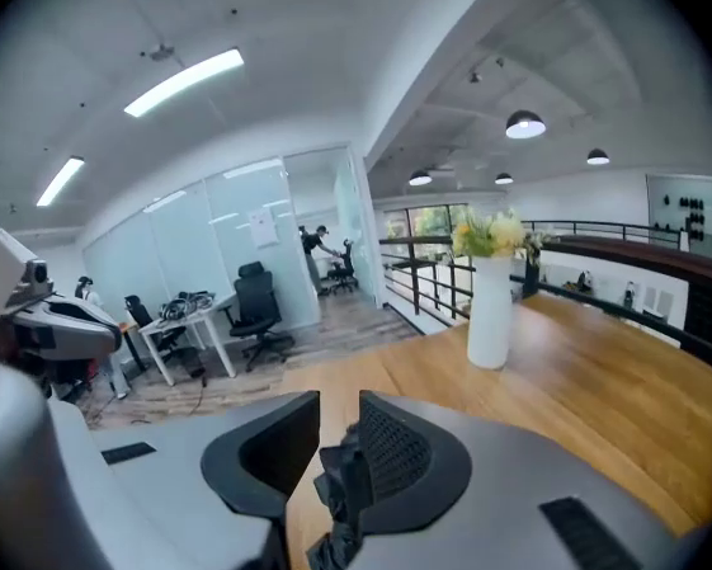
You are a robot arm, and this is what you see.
Q: Which is farther out, point 243,272 or point 387,380?
1. point 387,380
2. point 243,272
A: 2
Q: Depth-wise, which is further back, point 482,262 or point 301,184?
1. point 482,262
2. point 301,184
A: 2
Q: Depth to point 269,187, please.
1. 1.227 metres
2. 4.006 metres
3. 2.217 metres
4. 7.240 metres
A: 3
Q: Depth reading at point 505,373?
1. 0.530 metres
2. 0.336 metres
3. 1.313 metres
4. 0.834 metres
A: 2
